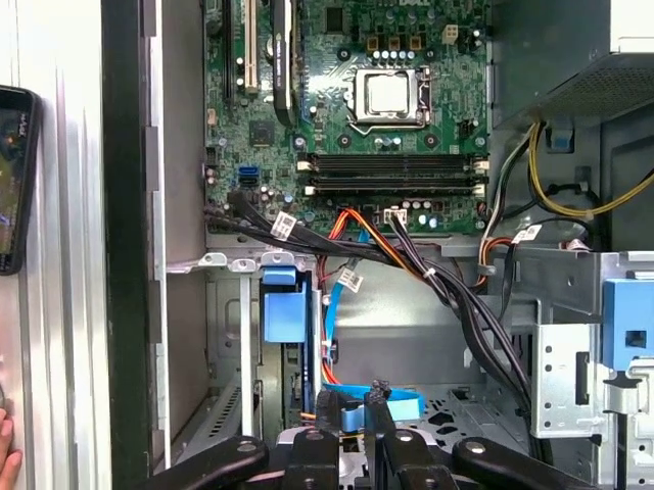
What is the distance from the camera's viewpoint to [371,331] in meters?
0.373

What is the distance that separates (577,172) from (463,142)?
0.111m

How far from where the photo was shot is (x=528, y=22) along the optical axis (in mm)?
295

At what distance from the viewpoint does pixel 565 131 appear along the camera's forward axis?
361 mm

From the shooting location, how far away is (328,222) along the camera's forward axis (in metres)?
0.350

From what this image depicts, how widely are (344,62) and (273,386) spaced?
0.273 metres

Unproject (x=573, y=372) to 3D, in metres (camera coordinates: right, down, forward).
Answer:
(0.130, 0.065, 0.210)

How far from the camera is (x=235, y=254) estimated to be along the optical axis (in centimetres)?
36.1

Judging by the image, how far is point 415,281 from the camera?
1.221 feet

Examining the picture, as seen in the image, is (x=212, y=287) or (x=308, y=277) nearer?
(x=308, y=277)

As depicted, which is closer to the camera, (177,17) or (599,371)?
(599,371)

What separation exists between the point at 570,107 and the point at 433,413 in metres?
0.264

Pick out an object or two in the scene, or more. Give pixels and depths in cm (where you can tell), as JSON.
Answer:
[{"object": "blue flat cable", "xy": [403, 404]}, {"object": "phone", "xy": [10, 173], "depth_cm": 35.4}]

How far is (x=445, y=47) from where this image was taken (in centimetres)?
34.8

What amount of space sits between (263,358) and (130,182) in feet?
0.367

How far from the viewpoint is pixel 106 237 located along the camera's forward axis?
0.632 ft

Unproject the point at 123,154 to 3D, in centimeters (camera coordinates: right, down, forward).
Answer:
(-9.7, -4.5, 19.2)

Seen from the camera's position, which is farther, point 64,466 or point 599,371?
point 64,466
